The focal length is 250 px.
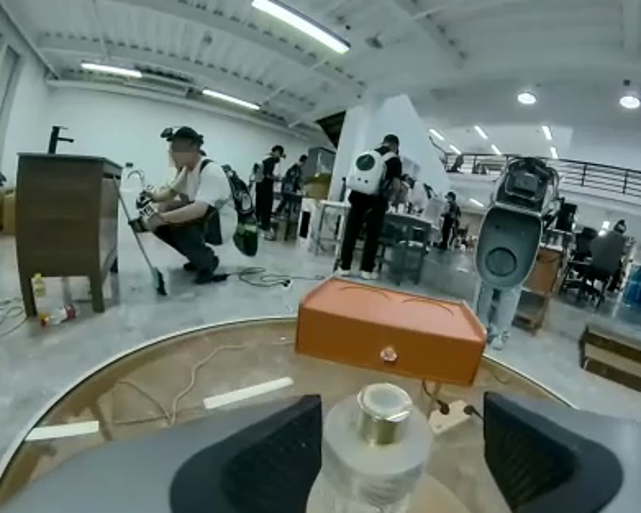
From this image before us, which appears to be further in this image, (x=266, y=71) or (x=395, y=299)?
(x=266, y=71)

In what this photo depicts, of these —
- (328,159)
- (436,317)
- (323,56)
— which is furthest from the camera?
(328,159)

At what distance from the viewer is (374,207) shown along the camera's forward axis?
259.0 centimetres

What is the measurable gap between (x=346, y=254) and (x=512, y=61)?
295.1 centimetres

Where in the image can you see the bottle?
(368,449)

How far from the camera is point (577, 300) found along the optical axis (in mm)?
1690

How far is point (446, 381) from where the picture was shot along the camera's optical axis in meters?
0.27

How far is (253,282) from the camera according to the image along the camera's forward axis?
2125 mm

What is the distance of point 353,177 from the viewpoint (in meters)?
2.38

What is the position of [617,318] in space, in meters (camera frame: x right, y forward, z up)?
(2.699, 1.186, -0.578)

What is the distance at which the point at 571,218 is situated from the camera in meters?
2.14

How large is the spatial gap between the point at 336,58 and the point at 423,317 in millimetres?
4289

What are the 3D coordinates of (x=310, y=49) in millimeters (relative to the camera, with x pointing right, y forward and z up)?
(-350, 3255, 3060)

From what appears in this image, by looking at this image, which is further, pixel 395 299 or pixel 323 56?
pixel 323 56

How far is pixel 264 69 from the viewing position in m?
4.15

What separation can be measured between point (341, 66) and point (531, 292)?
4154 millimetres

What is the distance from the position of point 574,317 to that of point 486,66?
3003 mm

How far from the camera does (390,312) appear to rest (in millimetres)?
315
